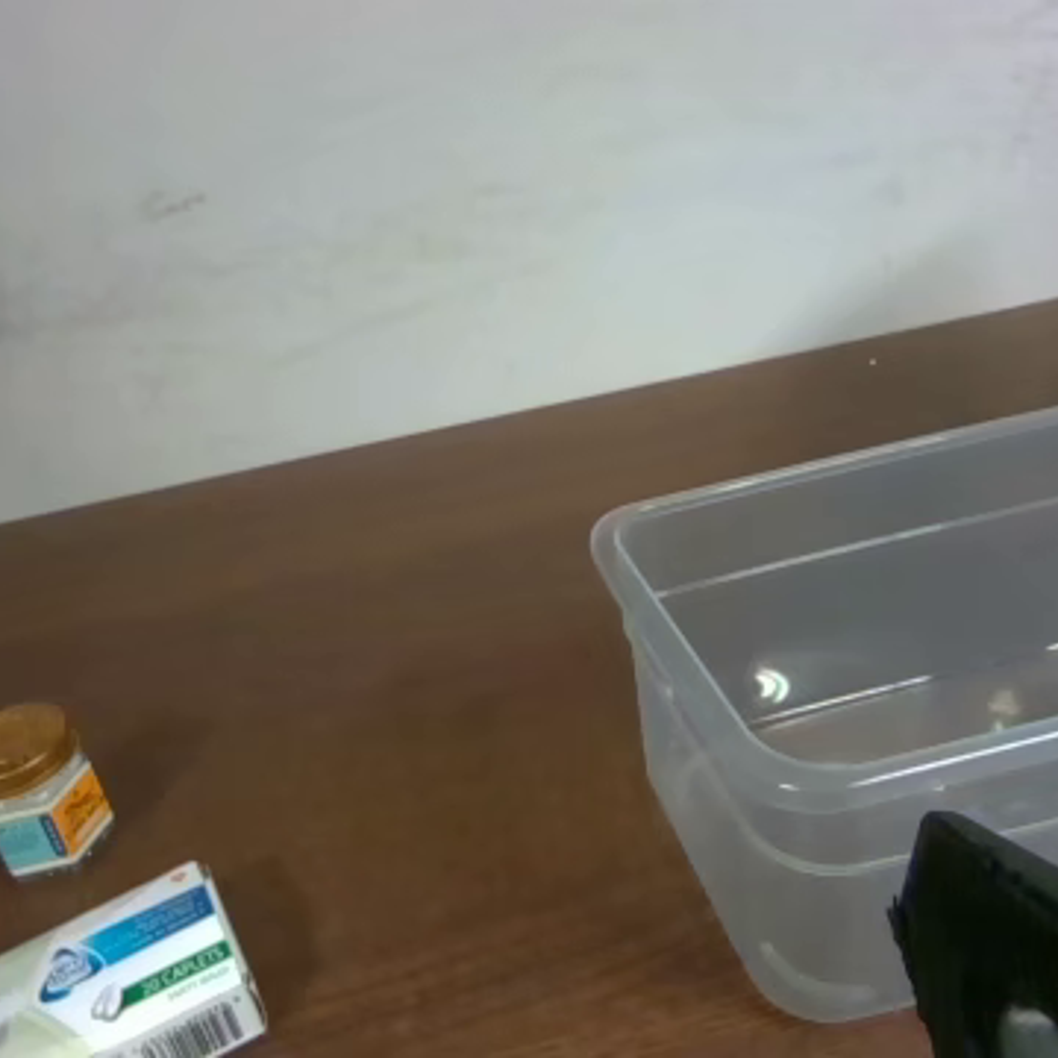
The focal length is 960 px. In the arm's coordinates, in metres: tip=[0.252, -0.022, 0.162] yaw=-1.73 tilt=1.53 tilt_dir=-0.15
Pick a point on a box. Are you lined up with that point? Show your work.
Box: pixel (110, 971)
Going straight down, the gripper lands: below the picture
Gap right in the picture ≈ -0.114 m
Gap up in the picture ≈ 0.102 m
Picture right, in the arm's axes = (cos(yaw), sin(yaw)) = (cos(-1.73), sin(-1.73)) = (-0.159, -0.987)
Picture up, in the arm's axes = (-sin(yaw), cos(yaw)) = (0.987, -0.159)
Move = gap right × picture right + gap up × picture up = -0.114 × (-0.159, -0.987) + 0.102 × (0.987, -0.159) = (0.119, 0.096) m
Target = tip + move = (0.252, -0.022) + (0.119, 0.096) = (0.371, 0.074) m
Distance to move = √(0.119² + 0.096²) = 0.153 m
Lined up (within 0.02 m)? 0.153 ≥ 0.02, so no
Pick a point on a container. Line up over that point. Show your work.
Container: pixel (800, 856)
Going straight down, the gripper lands: below the picture
Gap right in the picture ≈ 0.065 m
Gap up in the picture ≈ 0.083 m
Picture right, in the arm's axes = (cos(yaw), sin(yaw)) = (cos(-1.73), sin(-1.73)) = (-0.159, -0.987)
Picture up, in the arm's axes = (-sin(yaw), cos(yaw)) = (0.987, -0.159)
Move = gap right × picture right + gap up × picture up = 0.065 × (-0.159, -0.987) + 0.083 × (0.987, -0.159) = (0.072, -0.077) m
Target = tip + move = (0.252, -0.022) + (0.072, -0.077) = (0.324, -0.099) m
Distance to move = √(0.072² + (-0.077)²) = 0.105 m
Already lined up (within 0.02 m)? 0.105 ≥ 0.02, so no
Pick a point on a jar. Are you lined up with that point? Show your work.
Jar: pixel (30, 792)
Going straight down, the gripper lands: below the picture
Gap right in the picture ≈ -0.159 m
Gap up in the picture ≈ 0.167 m
Picture right, in the arm's axes = (cos(yaw), sin(yaw)) = (cos(-1.73), sin(-1.73)) = (-0.159, -0.987)
Picture up, in the arm's axes = (-sin(yaw), cos(yaw)) = (0.987, -0.159)
Move = gap right × picture right + gap up × picture up = -0.159 × (-0.159, -0.987) + 0.167 × (0.987, -0.159) = (0.190, 0.130) m
Target = tip + move = (0.252, -0.022) + (0.190, 0.130) = (0.442, 0.108) m
Distance to move = √(0.190² + 0.130²) = 0.230 m
Lined up (within 0.02 m)? 0.230 ≥ 0.02, so no
